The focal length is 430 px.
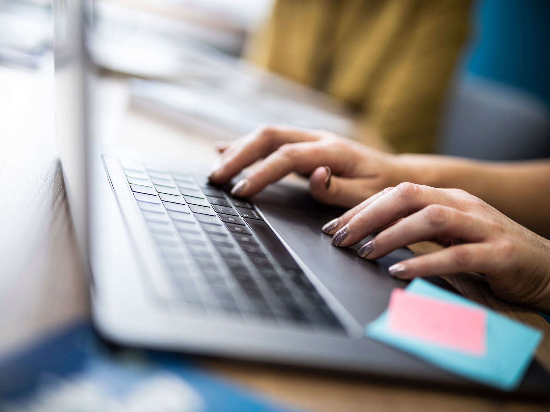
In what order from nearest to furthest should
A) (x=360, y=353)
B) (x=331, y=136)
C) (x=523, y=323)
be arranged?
(x=360, y=353) → (x=523, y=323) → (x=331, y=136)

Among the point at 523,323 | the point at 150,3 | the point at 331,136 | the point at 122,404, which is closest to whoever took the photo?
the point at 122,404

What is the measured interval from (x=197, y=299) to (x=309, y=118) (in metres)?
0.78

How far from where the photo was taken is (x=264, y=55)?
1.79m

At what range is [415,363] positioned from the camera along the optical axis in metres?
0.28

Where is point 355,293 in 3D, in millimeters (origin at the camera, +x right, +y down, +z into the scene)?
(64, 70, 348)

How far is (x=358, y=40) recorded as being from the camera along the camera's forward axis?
5.64 ft

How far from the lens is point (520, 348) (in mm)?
313

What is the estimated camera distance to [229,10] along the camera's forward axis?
88.7 inches

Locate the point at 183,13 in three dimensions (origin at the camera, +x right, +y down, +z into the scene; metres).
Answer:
(-0.47, -0.98, 2.20)

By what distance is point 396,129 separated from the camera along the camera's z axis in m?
1.49

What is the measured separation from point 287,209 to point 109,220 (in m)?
0.22

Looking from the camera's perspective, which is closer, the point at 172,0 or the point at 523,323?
the point at 523,323

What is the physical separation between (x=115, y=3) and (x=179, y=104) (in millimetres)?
1593

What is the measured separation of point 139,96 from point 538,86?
6.21ft

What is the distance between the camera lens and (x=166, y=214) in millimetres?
397

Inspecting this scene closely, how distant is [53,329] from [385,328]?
0.21 m

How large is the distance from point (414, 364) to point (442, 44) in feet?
4.75

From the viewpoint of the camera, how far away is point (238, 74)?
1.33m

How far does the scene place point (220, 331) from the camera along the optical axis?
0.26m

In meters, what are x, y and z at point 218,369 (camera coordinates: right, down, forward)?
(-0.03, 0.09, 0.25)

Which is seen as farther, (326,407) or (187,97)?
(187,97)

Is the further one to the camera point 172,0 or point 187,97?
point 172,0
